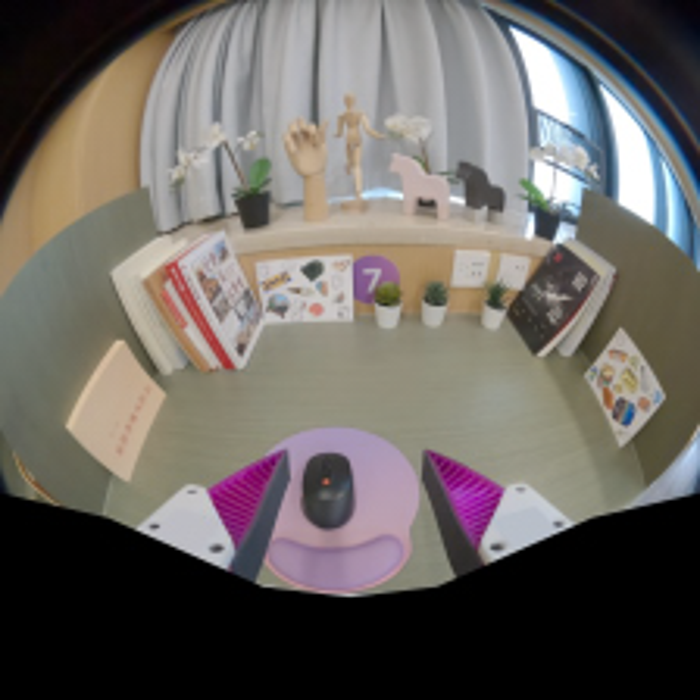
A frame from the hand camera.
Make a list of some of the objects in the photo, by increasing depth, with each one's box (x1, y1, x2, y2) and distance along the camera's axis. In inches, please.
1. black computer mouse: [300, 453, 353, 528], 12.1 in
2. book: [141, 266, 216, 372], 15.2 in
3. wooden hand model: [284, 119, 328, 222], 17.5 in
4. book: [175, 231, 262, 369], 17.5 in
5. book: [109, 238, 188, 375], 18.4 in
6. wooden mannequin figure: [334, 94, 384, 212], 18.9 in
7. white potted orchid: [384, 112, 459, 206], 18.9 in
8. book: [506, 244, 600, 356], 19.7 in
9. black horse figurine: [456, 162, 506, 212], 20.2 in
10. white potted orchid: [169, 122, 272, 228], 20.3 in
11. pink horse figurine: [391, 153, 450, 219], 20.7 in
12. small potted plant: [481, 281, 509, 331], 21.6 in
13. small potted plant: [375, 281, 403, 328], 22.3 in
14. small potted plant: [422, 281, 450, 328], 22.3 in
15. book: [256, 256, 353, 325], 23.3 in

